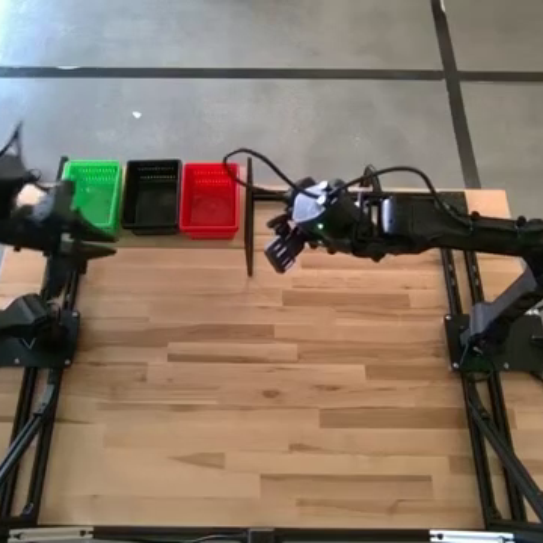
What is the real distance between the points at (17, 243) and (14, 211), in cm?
4.6
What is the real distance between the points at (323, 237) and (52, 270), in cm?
39.5
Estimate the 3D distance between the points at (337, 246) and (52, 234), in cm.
41.6
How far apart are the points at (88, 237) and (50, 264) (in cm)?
10.5
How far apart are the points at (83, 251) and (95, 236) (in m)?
0.05
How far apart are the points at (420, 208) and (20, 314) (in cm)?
72.5
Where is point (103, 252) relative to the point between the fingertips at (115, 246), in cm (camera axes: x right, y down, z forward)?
-1.2, 1.1, -2.3
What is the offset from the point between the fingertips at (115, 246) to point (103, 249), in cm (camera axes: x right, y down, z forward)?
-1.2, 0.6, -2.5
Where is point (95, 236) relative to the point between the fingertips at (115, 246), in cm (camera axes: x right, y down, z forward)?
-2.9, -1.6, -1.0
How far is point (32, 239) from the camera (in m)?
0.69
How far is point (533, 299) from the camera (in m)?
0.76
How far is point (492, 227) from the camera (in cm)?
63.9
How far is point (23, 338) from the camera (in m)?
0.91
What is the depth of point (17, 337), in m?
0.90
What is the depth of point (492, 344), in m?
0.91
